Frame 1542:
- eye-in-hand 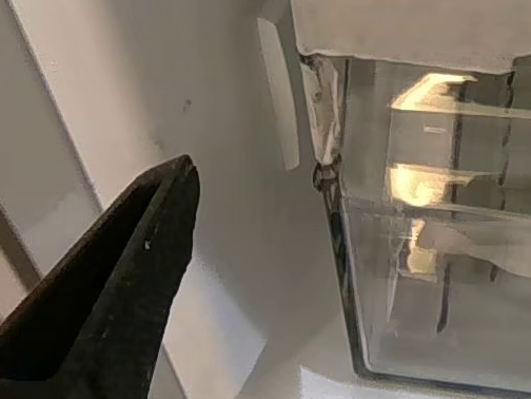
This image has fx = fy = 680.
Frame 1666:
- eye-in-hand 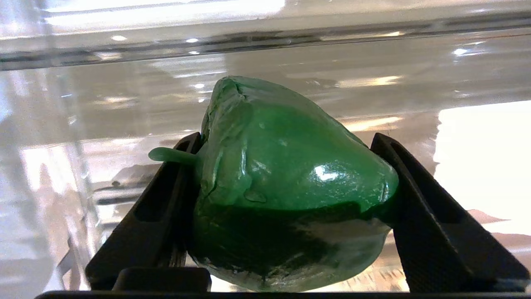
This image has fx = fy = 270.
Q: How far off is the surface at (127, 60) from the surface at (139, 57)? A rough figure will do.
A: 10 mm
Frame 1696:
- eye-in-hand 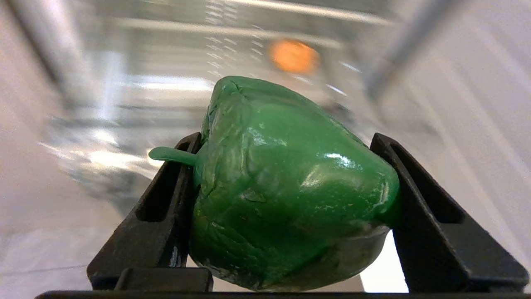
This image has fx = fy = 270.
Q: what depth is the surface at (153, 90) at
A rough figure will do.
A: 520 mm
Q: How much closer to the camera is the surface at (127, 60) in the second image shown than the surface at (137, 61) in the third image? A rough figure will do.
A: 280 mm
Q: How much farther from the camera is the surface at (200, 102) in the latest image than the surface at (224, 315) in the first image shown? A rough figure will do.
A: 260 mm
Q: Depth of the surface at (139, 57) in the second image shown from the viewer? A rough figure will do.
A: 202 mm
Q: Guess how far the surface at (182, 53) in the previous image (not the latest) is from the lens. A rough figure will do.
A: 202 mm
